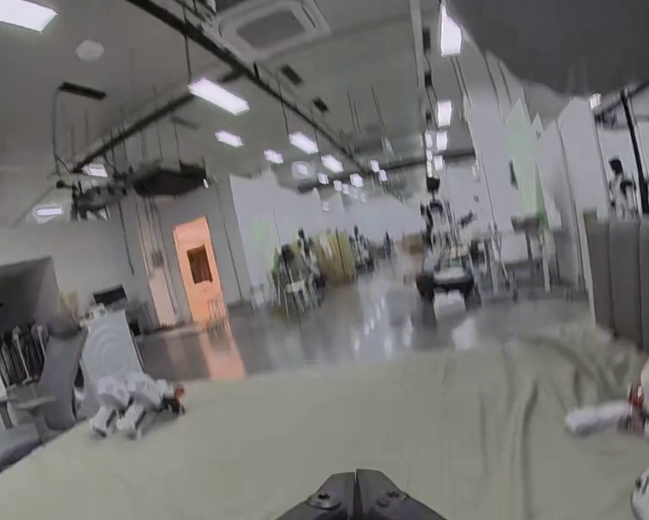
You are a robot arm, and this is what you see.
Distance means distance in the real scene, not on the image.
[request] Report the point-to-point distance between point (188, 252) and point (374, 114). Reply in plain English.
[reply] Around 501 cm.
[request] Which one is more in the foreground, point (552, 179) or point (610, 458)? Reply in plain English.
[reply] I'd say point (610, 458).
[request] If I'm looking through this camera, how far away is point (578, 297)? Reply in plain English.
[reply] Close to 280 cm.
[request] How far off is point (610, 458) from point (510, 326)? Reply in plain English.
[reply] 249 cm or so.
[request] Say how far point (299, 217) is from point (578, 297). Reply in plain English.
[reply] About 566 cm, straight-line.
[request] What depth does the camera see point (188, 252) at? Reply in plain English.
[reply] Depth: 723 cm.
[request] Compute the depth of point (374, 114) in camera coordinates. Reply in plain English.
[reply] Roughly 743 cm from the viewpoint.
